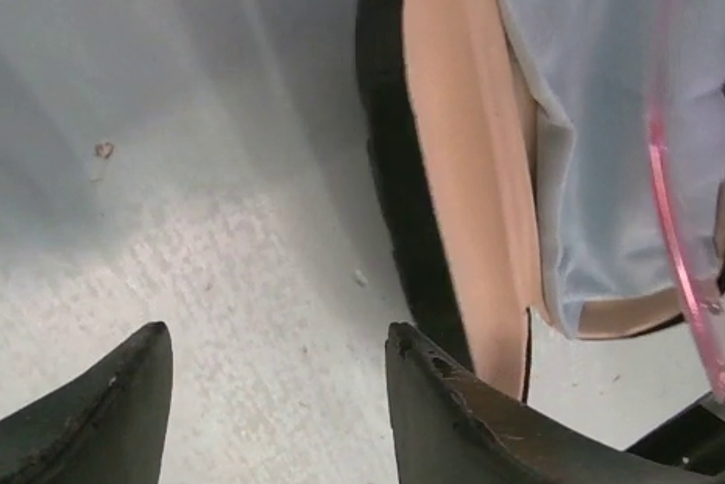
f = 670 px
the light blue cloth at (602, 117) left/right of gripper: right
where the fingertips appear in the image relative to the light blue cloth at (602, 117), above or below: below
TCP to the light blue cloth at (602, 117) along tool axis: 6 cm
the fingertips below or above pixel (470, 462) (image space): above
